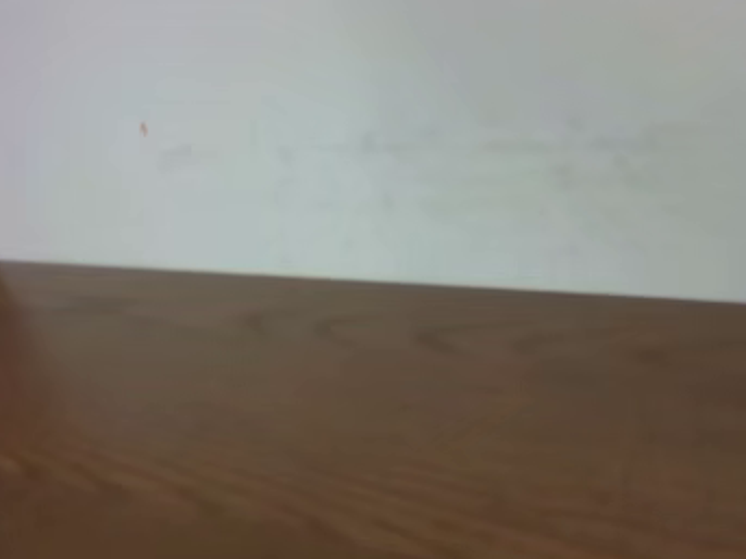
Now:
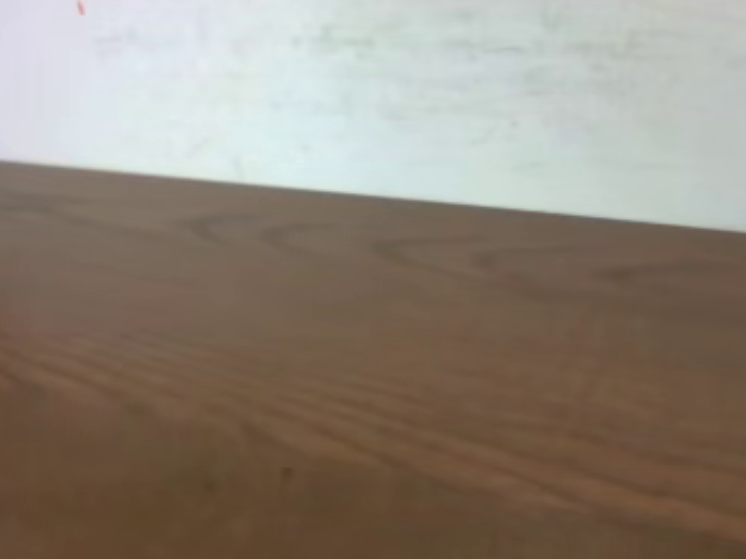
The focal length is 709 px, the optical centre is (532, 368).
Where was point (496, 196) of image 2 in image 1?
[530, 280]
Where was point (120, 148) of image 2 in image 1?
[178, 248]
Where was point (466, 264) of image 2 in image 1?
[505, 349]
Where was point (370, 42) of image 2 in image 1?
[408, 146]
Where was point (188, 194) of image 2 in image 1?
[242, 289]
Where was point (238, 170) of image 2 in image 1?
[287, 264]
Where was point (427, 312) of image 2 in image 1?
[471, 400]
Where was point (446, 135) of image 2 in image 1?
[481, 226]
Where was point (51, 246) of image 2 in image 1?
[121, 348]
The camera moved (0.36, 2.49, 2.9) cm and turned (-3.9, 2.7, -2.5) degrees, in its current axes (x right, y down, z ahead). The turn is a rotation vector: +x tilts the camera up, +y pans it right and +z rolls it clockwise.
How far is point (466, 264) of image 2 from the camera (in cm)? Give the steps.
Match in image 1: (505, 349)
Lens distortion: small
Without the rotation = (505, 349) rotated by (3.9, -2.7, 2.5) degrees = (473, 299)
Disparity in y = 299 − 264 = 35 px
Pixels from centre = 299 − 368 = -69 px
Depth = (focal length × move down − pixels from centre × move ahead) ÷ disparity = (709 × 2.49 − (-69) × 2.9) ÷ 35 = (1765.41 − (-200.1)) ÷ 35 = 1965.51 ÷ 35 = 56.2 cm
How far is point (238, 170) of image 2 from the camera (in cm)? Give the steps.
Match in image 1: (287, 264)
Lens distortion: small
Without the rotation = (287, 264) rotated by (3.9, -2.7, 2.5) degrees = (251, 200)
Disparity in y = 200 − 170 = 30 px
Pixels from centre = 200 − 368 = -168 px
Depth = (focal length × move down − pixels from centre × move ahead) ÷ disparity = (709 × 2.49 − (-168) × 2.9) ÷ 30 = (1765.41 − (-487.2)) ÷ 30 = 2252.61 ÷ 30 = 75.1 cm
